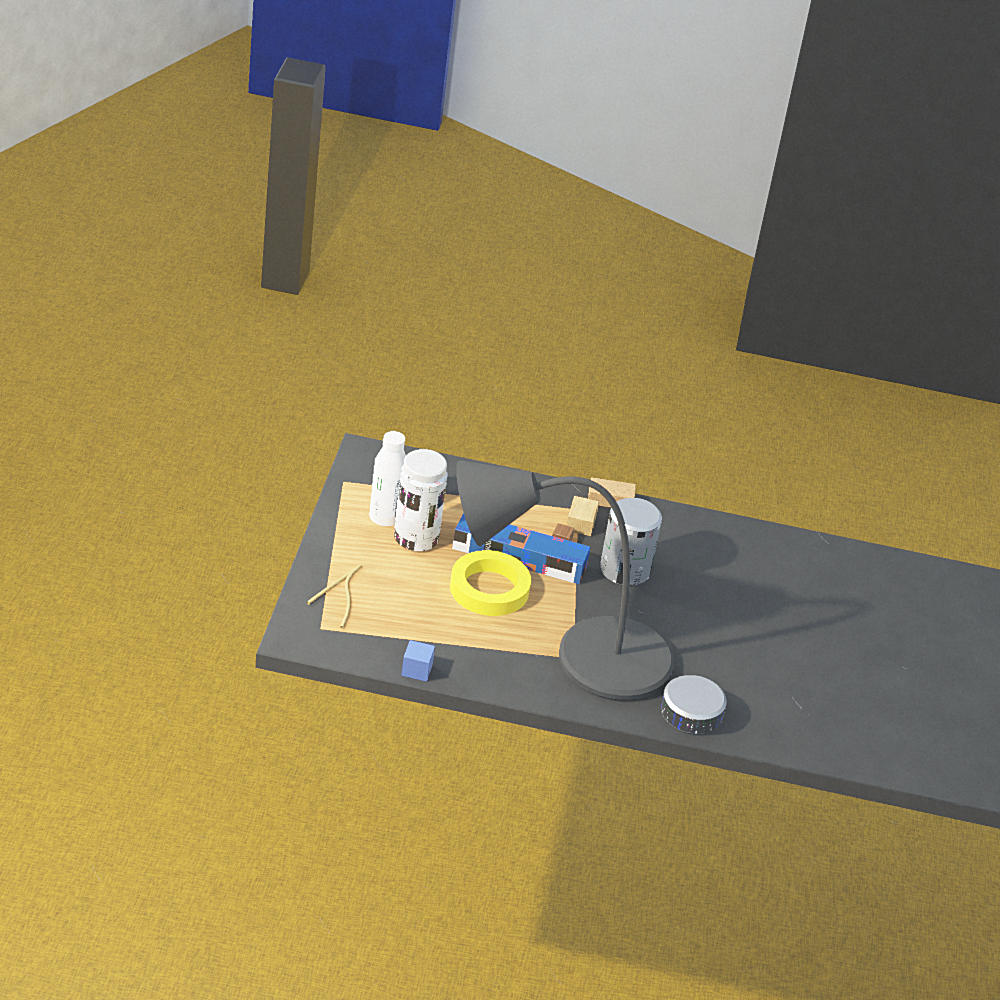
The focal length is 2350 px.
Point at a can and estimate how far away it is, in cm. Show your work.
Pixel: (693, 704)
Opposite edges: (663, 697), (724, 711)
Apparent size = sqrt((724 - 663)**2 + (711 - 697)**2) = 63 px
True size ~ 8.3 cm
Distance = focal length * true size / apparent size = 2350 * 8.3 / 63 = 309.6 cm
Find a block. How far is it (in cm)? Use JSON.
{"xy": [563, 532], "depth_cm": 342.0}
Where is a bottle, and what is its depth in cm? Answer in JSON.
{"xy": [387, 479], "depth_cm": 336.2}
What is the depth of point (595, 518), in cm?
347.6
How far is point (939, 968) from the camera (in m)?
4.04
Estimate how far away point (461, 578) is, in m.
3.31
